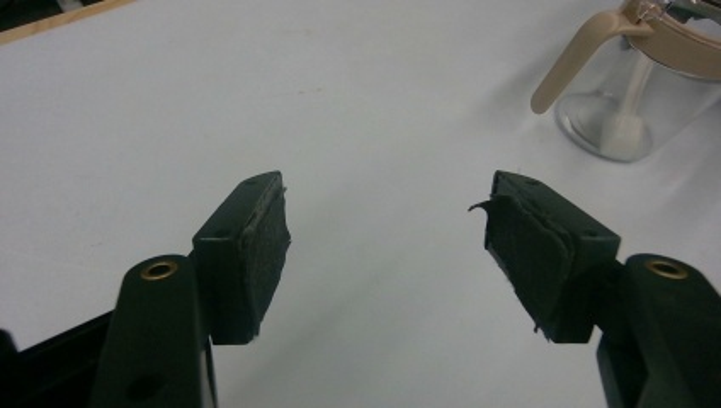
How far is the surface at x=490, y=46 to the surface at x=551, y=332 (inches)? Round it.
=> 12 inches
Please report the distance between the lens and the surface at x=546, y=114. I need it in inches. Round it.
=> 11 inches
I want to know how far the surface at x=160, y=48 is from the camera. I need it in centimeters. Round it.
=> 28 centimeters
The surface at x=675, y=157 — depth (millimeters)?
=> 276 millimeters
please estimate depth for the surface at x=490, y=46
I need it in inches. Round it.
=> 13 inches
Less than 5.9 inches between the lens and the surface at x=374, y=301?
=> no
